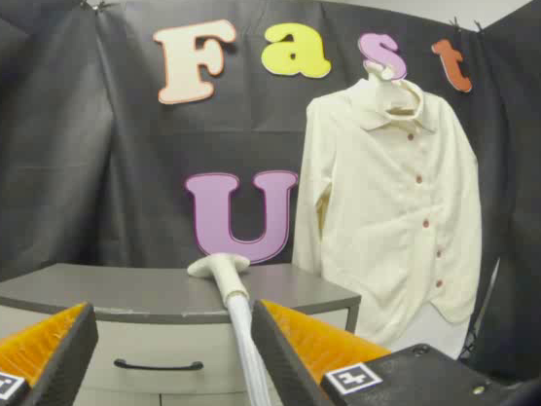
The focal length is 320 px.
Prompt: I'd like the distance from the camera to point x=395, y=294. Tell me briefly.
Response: Point x=395, y=294 lies at roughly 557 millimeters from the camera.

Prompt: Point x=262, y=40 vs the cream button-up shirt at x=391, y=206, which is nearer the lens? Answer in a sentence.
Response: For point x=262, y=40 versus the cream button-up shirt at x=391, y=206, closer to the camera is the cream button-up shirt at x=391, y=206.

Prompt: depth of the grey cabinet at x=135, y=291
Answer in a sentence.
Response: The grey cabinet at x=135, y=291 is at a depth of 429 millimeters.

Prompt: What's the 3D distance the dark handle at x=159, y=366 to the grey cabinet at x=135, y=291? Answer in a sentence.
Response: From the dark handle at x=159, y=366 to the grey cabinet at x=135, y=291 it is 141 millimeters.

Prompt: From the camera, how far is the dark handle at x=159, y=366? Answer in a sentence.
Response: The dark handle at x=159, y=366 has a depth from the camera of 344 millimeters.

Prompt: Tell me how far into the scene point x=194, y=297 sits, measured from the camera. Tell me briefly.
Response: Along the camera's viewing axis, point x=194, y=297 is 424 millimeters out.

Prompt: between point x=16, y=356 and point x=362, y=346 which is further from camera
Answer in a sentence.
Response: Of the pair point x=16, y=356 and point x=362, y=346, the one farther out is point x=362, y=346.

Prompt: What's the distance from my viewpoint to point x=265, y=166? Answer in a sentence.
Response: The estimated depth of point x=265, y=166 from the camera is 924 millimeters.

